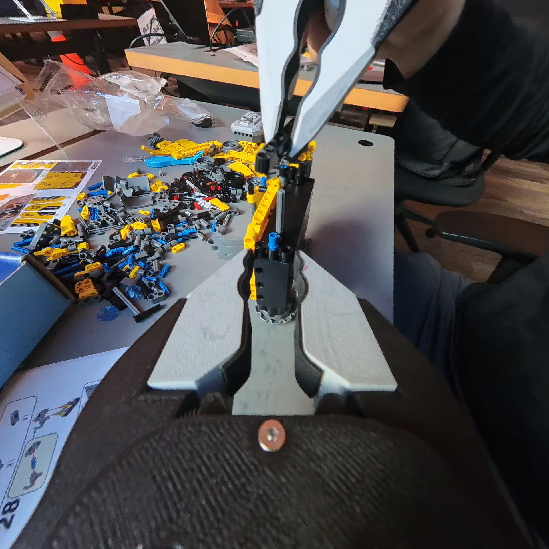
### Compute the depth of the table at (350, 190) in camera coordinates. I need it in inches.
Roughly 15.1 in.

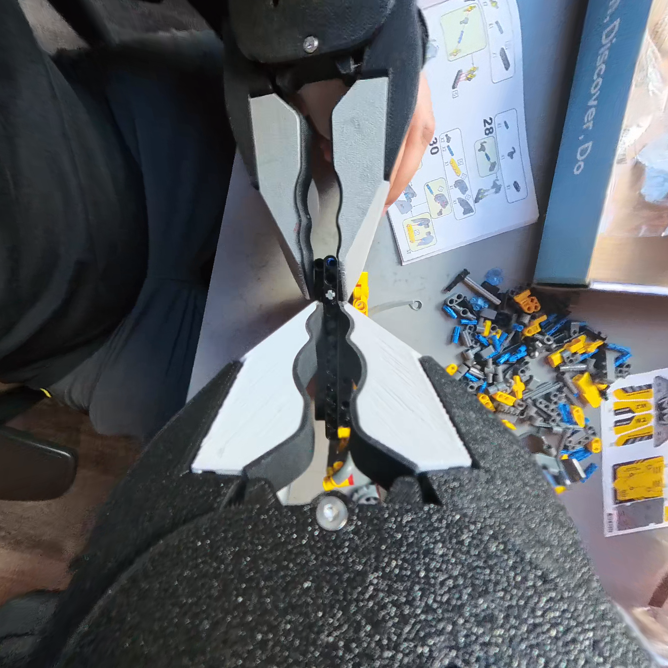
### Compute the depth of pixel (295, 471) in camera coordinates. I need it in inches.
Roughly 2.8 in.

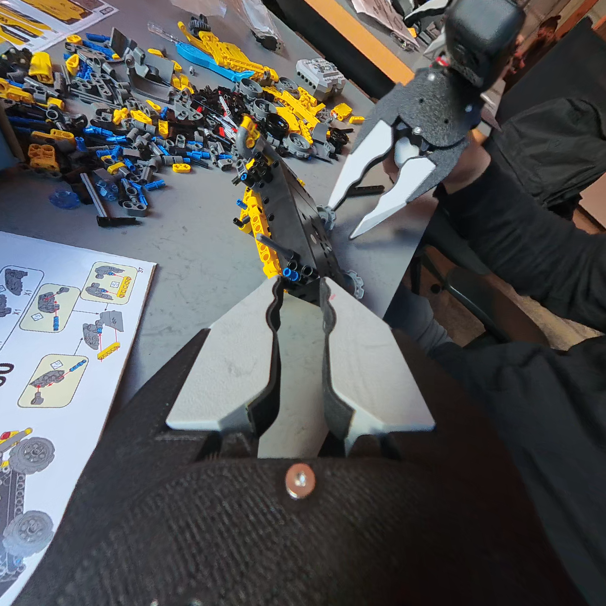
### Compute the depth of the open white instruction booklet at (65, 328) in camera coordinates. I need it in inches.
Roughly 5.8 in.

